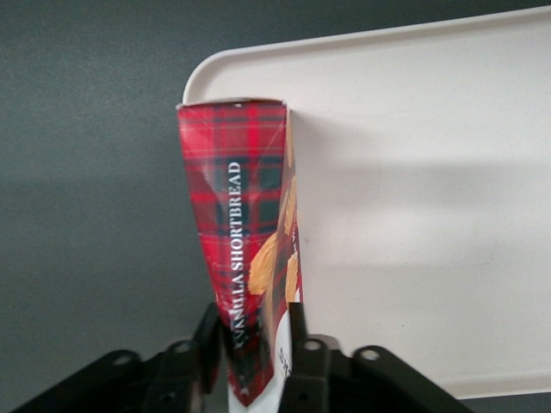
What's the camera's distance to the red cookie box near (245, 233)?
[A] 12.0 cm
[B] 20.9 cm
[A] 12.0 cm
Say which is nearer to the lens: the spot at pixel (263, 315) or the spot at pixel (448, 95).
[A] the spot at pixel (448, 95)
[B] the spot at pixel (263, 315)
[B] the spot at pixel (263, 315)
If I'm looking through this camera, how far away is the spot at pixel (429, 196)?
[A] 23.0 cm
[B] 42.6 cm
[A] 23.0 cm
